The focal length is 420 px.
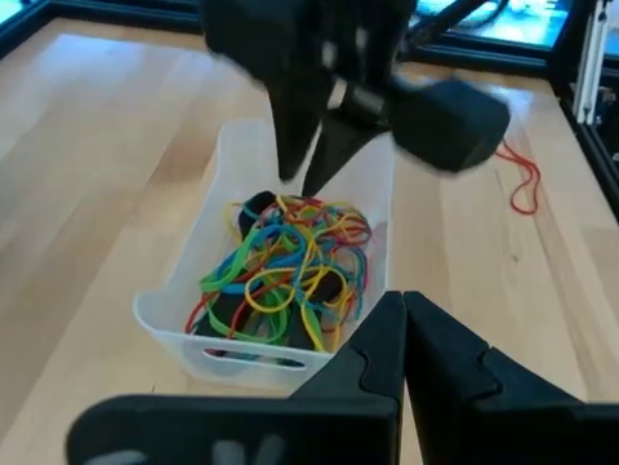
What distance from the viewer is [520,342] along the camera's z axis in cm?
30.8

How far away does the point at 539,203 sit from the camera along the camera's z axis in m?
0.41

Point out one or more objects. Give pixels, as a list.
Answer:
- bin (179, 328)

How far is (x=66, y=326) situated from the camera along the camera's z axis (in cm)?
31.2

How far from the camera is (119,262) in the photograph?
1.144 feet

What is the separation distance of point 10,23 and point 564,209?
699 millimetres

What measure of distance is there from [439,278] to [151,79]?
0.42 m

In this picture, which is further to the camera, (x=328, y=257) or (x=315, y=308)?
(x=328, y=257)

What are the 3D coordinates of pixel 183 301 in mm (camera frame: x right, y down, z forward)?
(-94, 52, 326)

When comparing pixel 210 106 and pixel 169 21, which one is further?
pixel 169 21

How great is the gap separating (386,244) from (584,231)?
0.21 metres

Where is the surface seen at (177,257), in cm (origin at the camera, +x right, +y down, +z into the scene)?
(-10.7, 2.1, 35.4)

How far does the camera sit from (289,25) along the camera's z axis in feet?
0.51

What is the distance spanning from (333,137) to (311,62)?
0.07 meters

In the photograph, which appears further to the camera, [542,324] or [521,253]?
[521,253]

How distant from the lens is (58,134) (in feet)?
1.48

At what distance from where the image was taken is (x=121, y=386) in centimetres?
28.3

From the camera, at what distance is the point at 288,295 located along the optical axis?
30.0cm
